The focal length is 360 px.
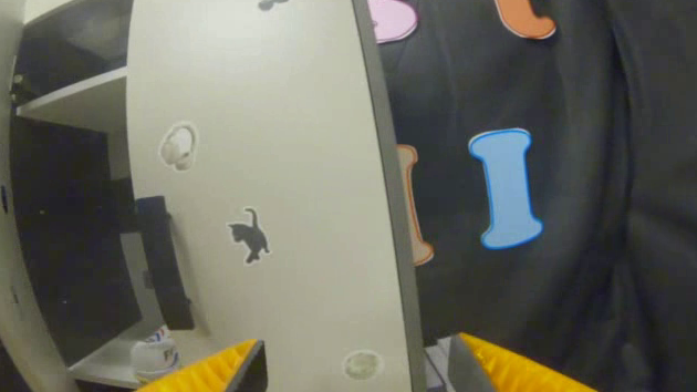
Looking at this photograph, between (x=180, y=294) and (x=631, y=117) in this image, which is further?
(x=631, y=117)

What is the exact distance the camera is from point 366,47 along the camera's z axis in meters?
0.334

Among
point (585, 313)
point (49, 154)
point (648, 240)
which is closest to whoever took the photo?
point (49, 154)

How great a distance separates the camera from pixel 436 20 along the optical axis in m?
0.772

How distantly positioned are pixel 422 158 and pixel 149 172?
570 millimetres

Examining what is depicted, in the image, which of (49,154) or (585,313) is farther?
(585,313)

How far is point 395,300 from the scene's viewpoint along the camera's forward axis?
0.345 metres

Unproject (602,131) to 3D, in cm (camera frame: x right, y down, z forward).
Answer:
(59.0, -17.1, 65.8)

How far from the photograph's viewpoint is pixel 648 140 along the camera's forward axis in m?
0.589

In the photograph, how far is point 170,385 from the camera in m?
0.098

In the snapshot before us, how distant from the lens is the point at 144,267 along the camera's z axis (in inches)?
24.84

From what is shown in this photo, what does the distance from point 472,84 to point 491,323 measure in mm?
651

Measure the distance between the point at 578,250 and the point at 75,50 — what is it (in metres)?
1.180

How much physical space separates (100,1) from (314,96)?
1.315 feet

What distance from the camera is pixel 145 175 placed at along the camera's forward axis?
352 mm

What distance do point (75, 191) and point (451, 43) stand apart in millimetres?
883

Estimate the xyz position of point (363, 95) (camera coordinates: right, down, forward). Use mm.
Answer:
(15, -112, 336)

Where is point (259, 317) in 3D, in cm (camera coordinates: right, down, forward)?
(-9.6, 14.8, 35.3)

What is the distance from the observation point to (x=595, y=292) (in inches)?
28.52

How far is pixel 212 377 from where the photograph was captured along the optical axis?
109 mm

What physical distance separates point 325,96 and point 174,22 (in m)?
0.222

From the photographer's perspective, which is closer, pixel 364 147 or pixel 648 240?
pixel 364 147

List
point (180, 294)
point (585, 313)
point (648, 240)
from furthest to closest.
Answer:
point (585, 313) > point (648, 240) > point (180, 294)
